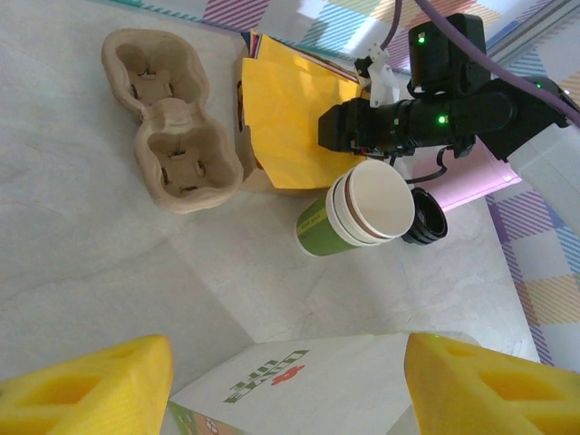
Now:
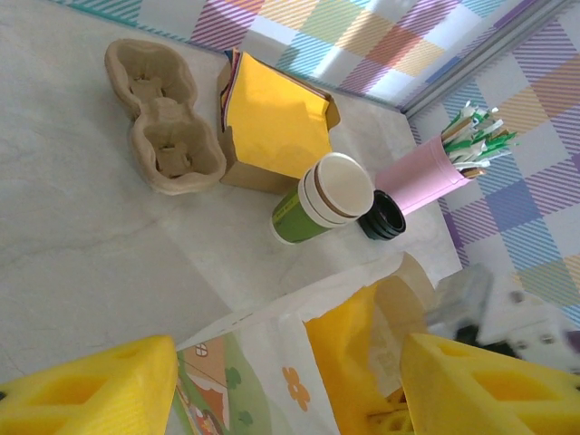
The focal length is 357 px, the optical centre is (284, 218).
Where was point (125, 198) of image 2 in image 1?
[131, 217]
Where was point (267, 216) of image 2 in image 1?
[291, 224]
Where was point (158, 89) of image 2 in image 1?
[165, 84]
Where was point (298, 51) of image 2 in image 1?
[327, 24]
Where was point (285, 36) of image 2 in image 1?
[311, 9]
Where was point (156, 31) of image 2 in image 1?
[164, 11]
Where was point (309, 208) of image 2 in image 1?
[338, 226]
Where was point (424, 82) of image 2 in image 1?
hidden
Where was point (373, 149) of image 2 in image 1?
hidden
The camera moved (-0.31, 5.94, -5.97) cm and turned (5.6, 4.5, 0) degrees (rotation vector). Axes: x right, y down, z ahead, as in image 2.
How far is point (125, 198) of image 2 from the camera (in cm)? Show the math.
In image 1: (131, 217)
Lens distortion: small
With the camera's turn undone = (131, 217) rotated by (-5.6, -4.5, 0) degrees = (96, 253)
Disparity in y = 253 - 198 = 55 px
Pixels from centre = 253 - 218 = 35 px
Depth = (focal length × move down - pixels from centre × move ahead) / disparity = (357 × 5.94 - 35 × (-5.97)) / 55 = (2120.58 - (-208.95)) / 55 = 2329.53 / 55 = 42.4 cm
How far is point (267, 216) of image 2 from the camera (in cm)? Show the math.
In image 1: (291, 224)
Lens distortion: small
With the camera's turn undone = (291, 224) rotated by (-5.6, -4.5, 0) degrees = (263, 259)
Disparity in y = 259 - 216 = 43 px
Pixels from centre = 259 - 218 = 41 px
Depth = (focal length × move down - pixels from centre × move ahead) / disparity = (357 × 5.94 - 41 × (-5.97)) / 43 = (2120.58 - (-244.77)) / 43 = 2365.35 / 43 = 55.0 cm
